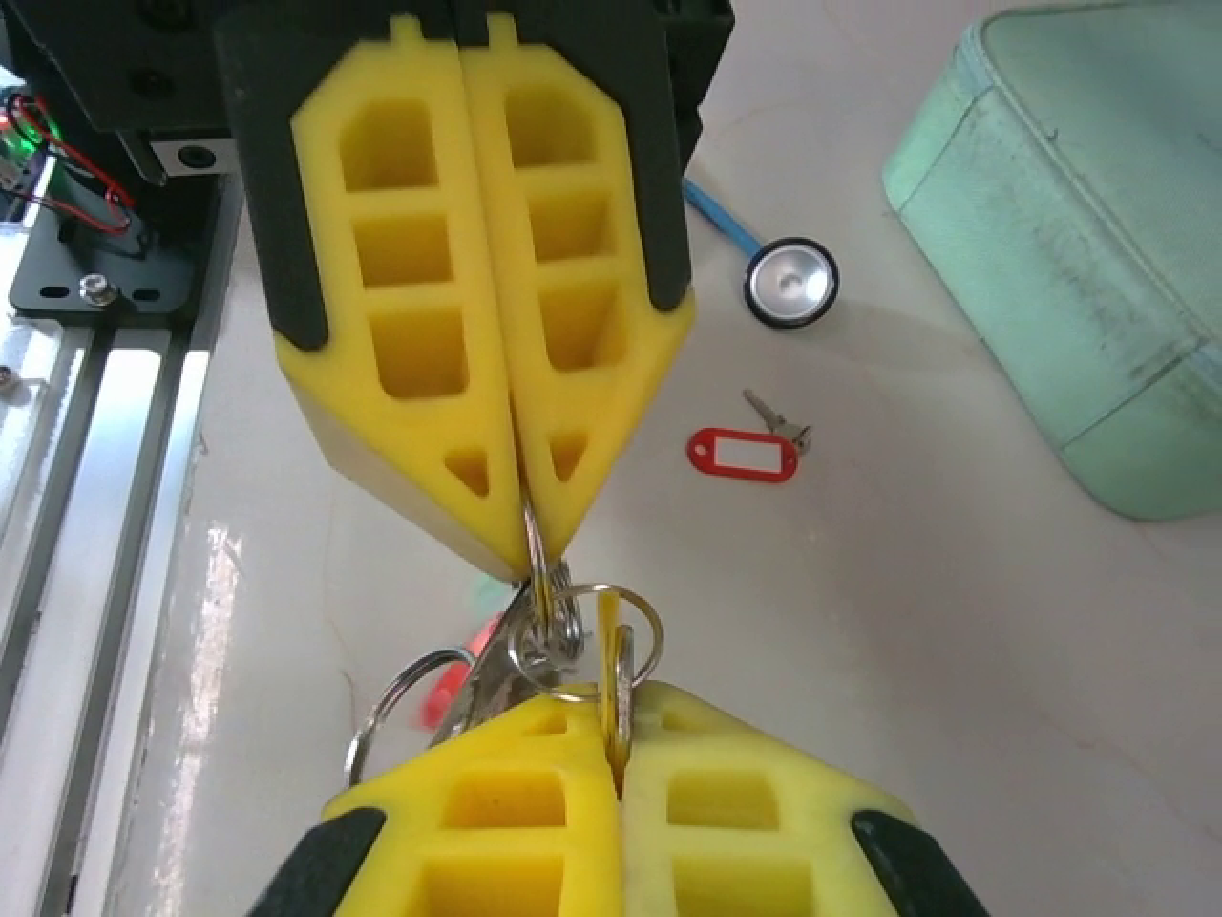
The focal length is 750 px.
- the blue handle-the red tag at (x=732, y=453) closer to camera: the red tag
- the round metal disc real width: 44 millimeters
